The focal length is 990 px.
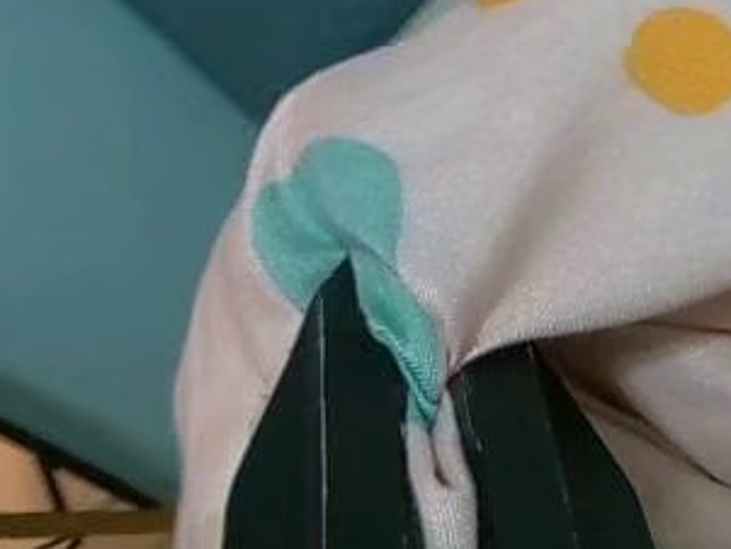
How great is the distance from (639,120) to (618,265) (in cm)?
1.5

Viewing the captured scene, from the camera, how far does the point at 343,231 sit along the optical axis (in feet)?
0.308

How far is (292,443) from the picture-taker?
0.262 ft

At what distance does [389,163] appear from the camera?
0.093 meters

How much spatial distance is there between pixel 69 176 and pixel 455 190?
86.3 cm

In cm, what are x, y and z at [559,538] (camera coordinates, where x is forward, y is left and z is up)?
(7.4, -1.4, -1.9)

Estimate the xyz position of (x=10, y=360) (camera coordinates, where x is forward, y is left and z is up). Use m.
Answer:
(0.971, 0.351, -0.084)

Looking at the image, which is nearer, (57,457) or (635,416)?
(635,416)

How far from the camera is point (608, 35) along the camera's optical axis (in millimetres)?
97

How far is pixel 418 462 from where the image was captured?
8.1cm

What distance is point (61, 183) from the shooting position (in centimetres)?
90.0

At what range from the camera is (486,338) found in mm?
85

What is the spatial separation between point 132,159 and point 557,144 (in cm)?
86.1

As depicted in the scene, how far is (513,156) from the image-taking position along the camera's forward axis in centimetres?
9.1

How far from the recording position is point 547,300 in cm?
8.6

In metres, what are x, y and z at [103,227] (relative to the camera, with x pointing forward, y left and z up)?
(0.937, 0.253, 0.046)

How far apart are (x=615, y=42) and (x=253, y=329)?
0.172 feet

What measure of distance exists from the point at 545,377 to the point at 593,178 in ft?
0.063

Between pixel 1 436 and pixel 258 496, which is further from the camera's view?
pixel 1 436

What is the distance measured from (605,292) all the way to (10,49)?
0.840 m

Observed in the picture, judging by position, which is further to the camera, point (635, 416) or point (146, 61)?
point (146, 61)
